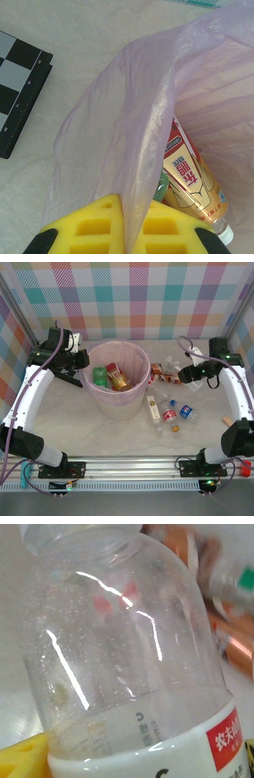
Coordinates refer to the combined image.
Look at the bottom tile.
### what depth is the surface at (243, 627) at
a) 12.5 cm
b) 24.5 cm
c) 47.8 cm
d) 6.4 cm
b

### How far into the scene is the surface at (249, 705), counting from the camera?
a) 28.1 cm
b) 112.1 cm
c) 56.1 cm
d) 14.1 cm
a

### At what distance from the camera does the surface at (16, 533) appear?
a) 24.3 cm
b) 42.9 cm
b

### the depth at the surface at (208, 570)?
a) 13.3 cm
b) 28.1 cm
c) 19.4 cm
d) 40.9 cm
b

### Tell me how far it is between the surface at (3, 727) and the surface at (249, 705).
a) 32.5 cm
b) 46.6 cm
a

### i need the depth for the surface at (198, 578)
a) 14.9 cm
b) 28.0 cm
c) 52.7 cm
b

